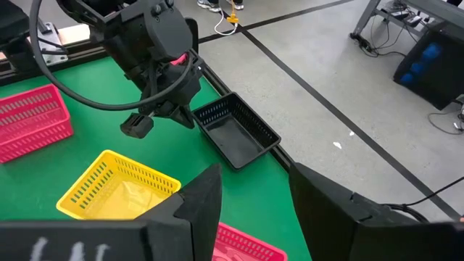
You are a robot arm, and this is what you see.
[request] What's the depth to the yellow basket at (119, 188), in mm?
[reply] From the look of it, the yellow basket at (119, 188) is 413mm from the camera.
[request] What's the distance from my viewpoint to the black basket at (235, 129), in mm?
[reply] The black basket at (235, 129) has a depth from the camera of 509mm.
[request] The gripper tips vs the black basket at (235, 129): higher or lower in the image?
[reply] In the image, the gripper tips appear lower than the black basket at (235, 129).
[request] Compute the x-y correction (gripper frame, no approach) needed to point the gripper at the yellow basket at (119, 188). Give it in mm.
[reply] Aligning the claw with the yellow basket at (119, 188) in the end effector's frame takes 210mm to the left and 183mm down.
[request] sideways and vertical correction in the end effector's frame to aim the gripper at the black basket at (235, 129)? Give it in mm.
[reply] The alignment correction needed for the black basket at (235, 129) in the gripper frame is 3mm to the left and 119mm down.
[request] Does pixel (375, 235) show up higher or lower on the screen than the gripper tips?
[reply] In the picture, pixel (375, 235) appears lower than the gripper tips.
